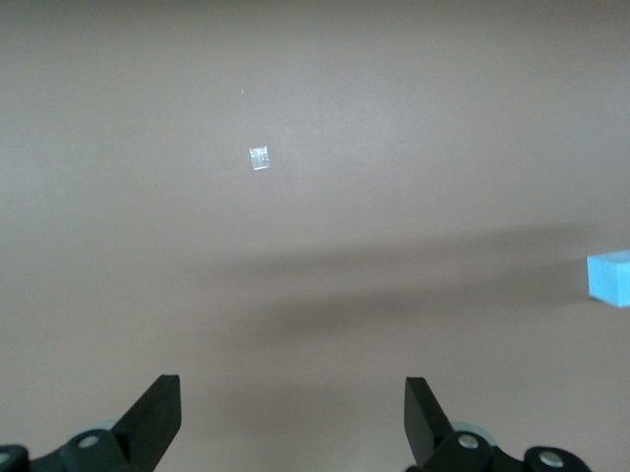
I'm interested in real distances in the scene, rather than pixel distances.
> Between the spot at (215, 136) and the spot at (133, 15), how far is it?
19.2 centimeters.
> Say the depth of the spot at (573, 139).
53.5 centimeters.
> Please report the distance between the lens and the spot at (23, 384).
59.9 centimeters.
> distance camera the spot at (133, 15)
51.3 centimeters.
